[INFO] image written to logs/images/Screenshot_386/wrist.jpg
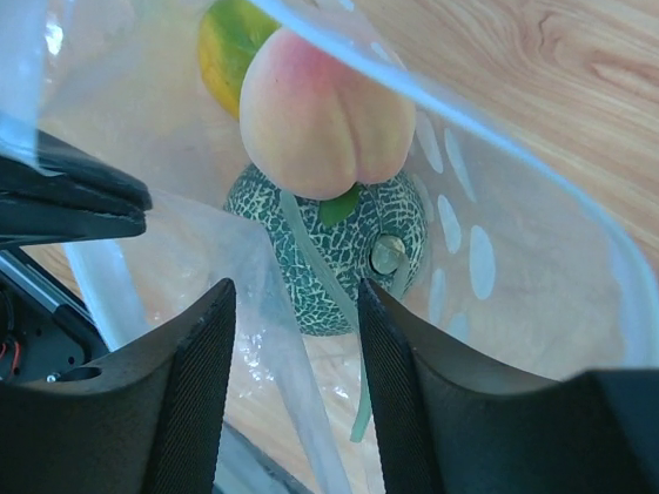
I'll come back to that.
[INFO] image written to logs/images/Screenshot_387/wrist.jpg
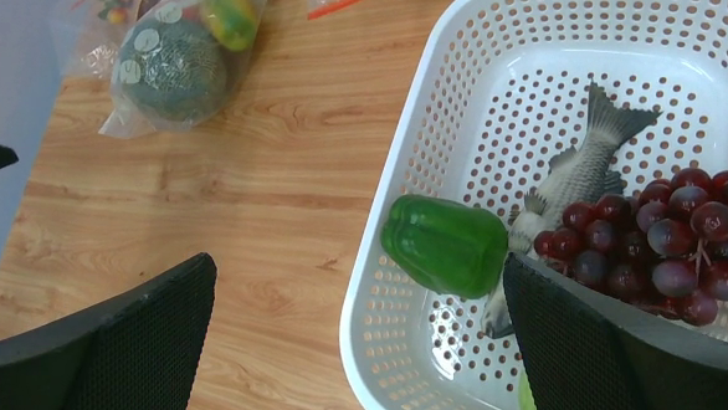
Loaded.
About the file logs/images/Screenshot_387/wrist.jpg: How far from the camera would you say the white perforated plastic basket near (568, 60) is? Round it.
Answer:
41cm
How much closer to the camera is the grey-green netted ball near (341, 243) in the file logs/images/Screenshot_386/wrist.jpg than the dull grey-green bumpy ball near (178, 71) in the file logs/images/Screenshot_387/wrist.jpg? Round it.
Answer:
30cm
